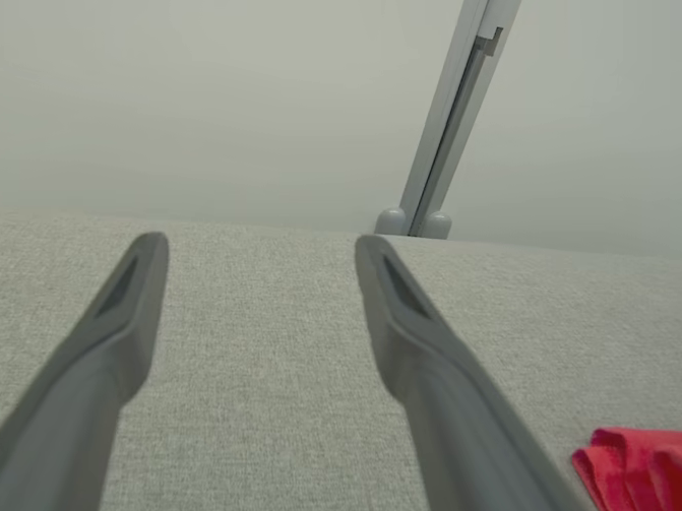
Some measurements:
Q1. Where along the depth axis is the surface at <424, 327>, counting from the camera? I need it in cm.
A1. 8.0 cm

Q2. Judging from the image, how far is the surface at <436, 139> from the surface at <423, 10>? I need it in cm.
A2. 17.3 cm

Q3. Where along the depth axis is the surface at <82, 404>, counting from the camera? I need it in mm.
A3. 69 mm

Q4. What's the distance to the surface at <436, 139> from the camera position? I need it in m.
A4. 0.693 m

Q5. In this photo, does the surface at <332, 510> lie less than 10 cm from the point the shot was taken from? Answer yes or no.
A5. No

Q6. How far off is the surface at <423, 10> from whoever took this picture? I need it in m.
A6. 0.586 m

